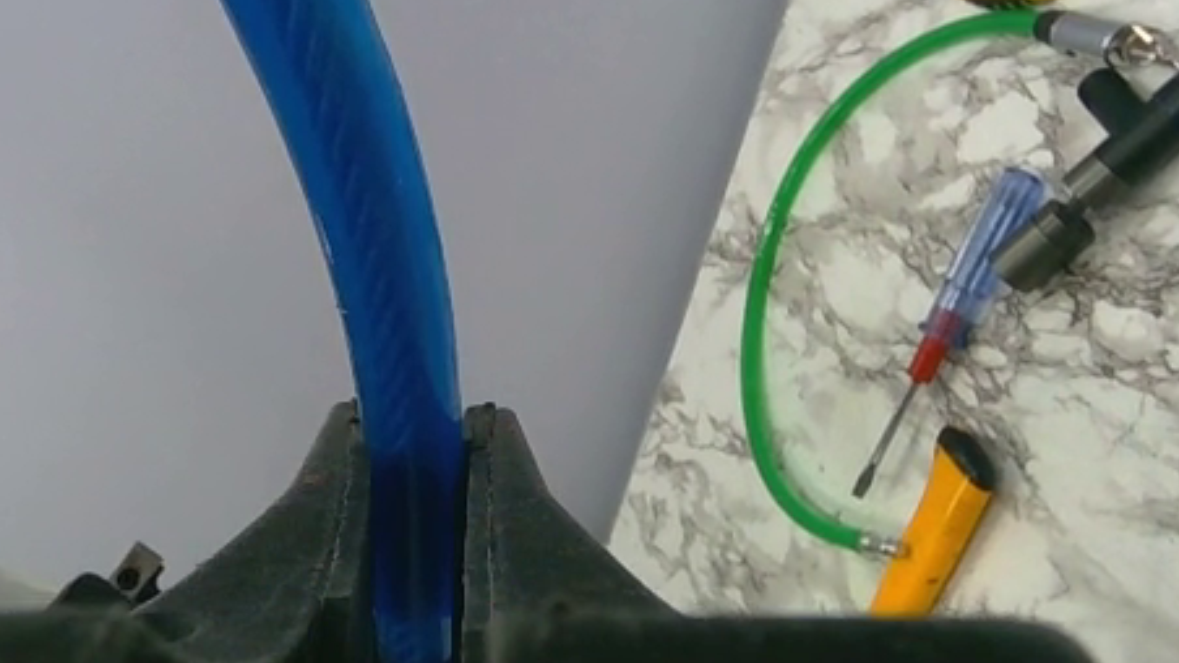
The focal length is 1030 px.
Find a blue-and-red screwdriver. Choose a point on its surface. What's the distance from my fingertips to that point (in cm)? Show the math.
Where the fingertips would meet: at (442, 429), depth: about 14.9 cm
Blue-and-red screwdriver: at (971, 280), depth: about 52.9 cm
Forward = object depth - fingertip depth = 52.9 - 14.9 = 38.0 cm
Right of the fingertips: about 26.0 cm
Down from the fingertips: about -2.7 cm
Total distance = sqrt(forward^2 + right^2 + down^2) = sqrt(38.0^2 + 26.0^2 + (-2.7)^2) = 46.1 cm
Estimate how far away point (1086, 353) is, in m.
0.471
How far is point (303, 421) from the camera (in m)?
0.813
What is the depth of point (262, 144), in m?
0.769
